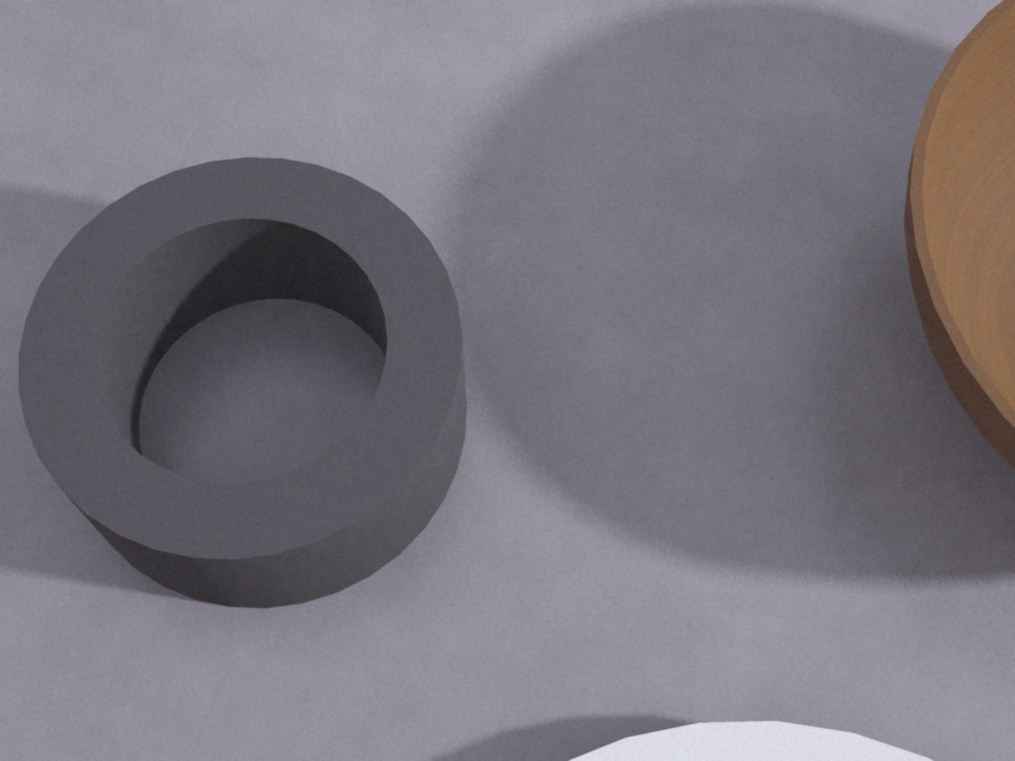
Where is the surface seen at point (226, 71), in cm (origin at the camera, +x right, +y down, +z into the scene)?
(-9.2, -10.1, 45.4)

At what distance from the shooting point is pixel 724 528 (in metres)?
0.39

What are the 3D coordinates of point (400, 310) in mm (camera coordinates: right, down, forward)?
(-28, -18, 366)

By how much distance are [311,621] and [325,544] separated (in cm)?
4.5

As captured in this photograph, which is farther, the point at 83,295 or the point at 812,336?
the point at 812,336

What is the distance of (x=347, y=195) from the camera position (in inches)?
14.96

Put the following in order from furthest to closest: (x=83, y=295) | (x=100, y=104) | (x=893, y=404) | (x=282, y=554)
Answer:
(x=100, y=104) > (x=893, y=404) > (x=83, y=295) > (x=282, y=554)

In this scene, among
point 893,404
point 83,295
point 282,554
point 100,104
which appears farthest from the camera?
point 100,104

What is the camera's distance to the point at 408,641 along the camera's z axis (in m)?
0.38

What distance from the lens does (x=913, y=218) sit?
0.35 meters

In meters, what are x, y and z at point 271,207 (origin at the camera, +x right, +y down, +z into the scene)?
(-0.064, -0.047, 0.379)

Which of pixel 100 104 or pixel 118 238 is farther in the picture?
pixel 100 104

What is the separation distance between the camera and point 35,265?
426 mm

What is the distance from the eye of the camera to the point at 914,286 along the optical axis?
1.176ft

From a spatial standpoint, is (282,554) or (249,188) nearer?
(282,554)

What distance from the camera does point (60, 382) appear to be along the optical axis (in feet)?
1.17

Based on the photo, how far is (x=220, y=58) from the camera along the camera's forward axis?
1.497ft

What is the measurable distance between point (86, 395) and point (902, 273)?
0.24 metres

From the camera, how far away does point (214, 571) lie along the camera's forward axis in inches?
13.77

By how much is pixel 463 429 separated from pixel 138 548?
0.10 metres

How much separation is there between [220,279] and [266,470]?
57 millimetres

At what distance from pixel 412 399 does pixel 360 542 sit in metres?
0.04

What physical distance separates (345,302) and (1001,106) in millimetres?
200
